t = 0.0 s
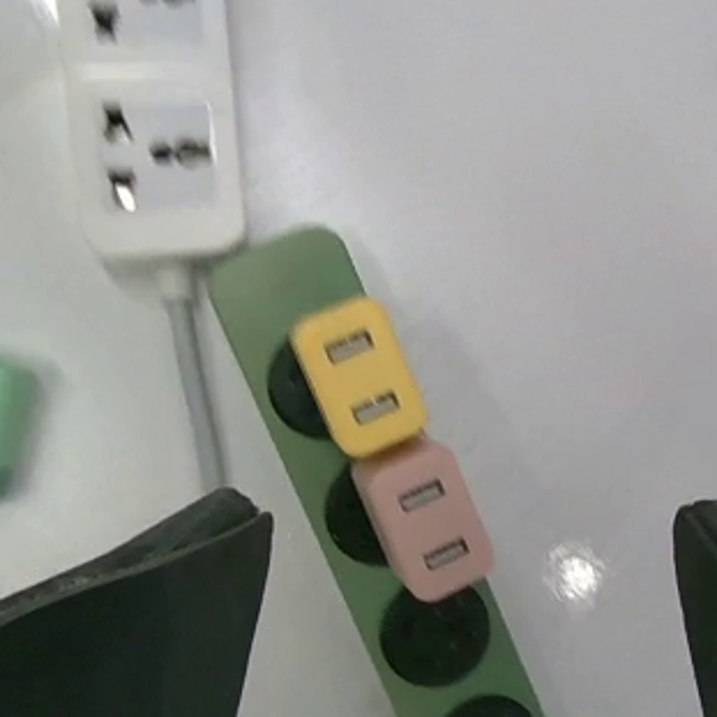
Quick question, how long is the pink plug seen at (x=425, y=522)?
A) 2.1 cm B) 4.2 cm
B

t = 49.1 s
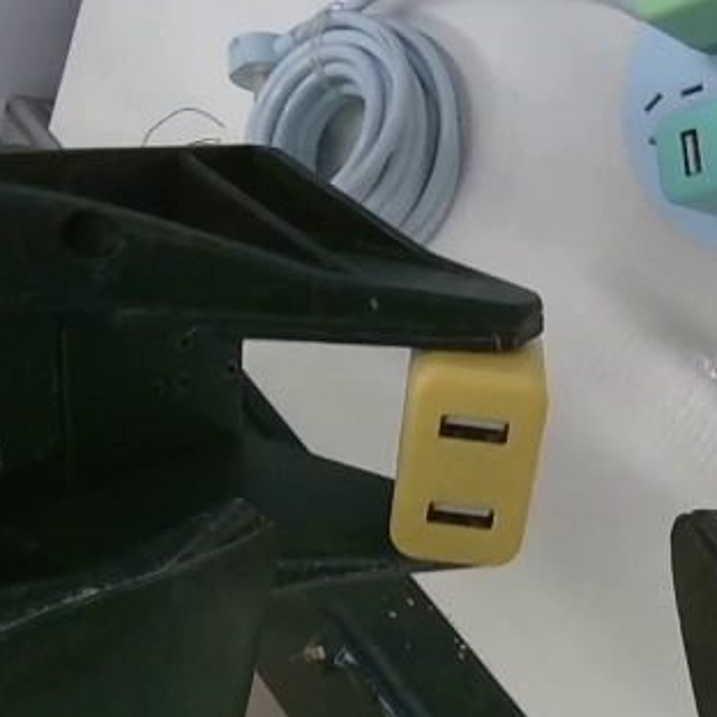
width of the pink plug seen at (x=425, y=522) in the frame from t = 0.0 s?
2.7 cm

